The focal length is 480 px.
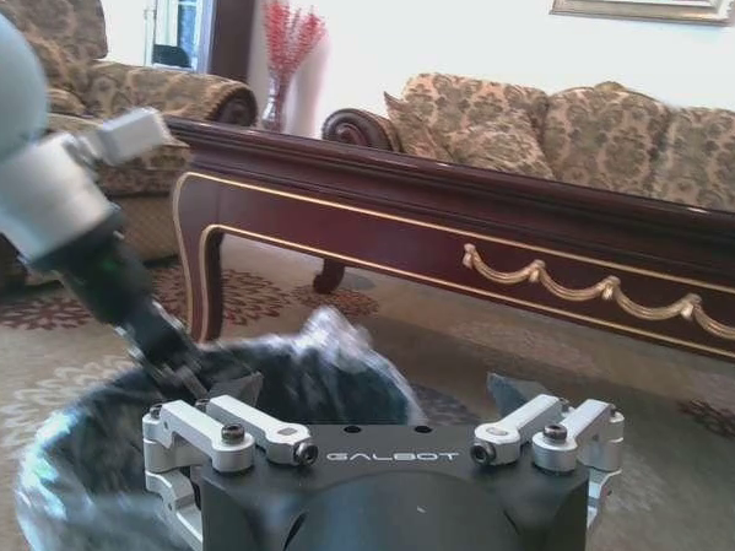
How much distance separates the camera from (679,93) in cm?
240.0

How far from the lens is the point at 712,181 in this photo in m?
2.114

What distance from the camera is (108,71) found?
174.6cm

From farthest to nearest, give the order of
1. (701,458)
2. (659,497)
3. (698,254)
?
(701,458), (659,497), (698,254)

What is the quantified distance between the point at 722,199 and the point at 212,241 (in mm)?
2163

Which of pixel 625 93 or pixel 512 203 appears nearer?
pixel 512 203

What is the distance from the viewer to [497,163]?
7.056 feet

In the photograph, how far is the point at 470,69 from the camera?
8.866 ft

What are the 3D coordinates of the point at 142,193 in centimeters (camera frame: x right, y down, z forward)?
(-68.0, -25.0, 142.9)

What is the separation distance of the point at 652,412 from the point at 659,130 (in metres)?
1.554

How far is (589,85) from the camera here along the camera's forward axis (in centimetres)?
252.2

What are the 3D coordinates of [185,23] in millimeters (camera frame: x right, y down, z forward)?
(-1120, -1555, 2901)

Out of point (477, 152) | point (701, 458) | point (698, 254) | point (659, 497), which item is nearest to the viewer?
point (698, 254)

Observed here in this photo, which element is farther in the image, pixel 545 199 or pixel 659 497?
pixel 659 497

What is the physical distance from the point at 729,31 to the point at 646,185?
0.855 meters

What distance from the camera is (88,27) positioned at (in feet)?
5.722

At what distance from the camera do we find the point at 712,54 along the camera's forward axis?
2.329 metres

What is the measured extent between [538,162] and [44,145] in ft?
7.255

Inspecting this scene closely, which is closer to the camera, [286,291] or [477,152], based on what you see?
[286,291]

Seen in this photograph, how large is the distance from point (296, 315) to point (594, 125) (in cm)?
174.5

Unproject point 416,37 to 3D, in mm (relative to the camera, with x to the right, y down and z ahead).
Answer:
(283, -1377, 2764)

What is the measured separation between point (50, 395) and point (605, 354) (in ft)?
5.042

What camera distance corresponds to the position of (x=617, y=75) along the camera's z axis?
2472mm
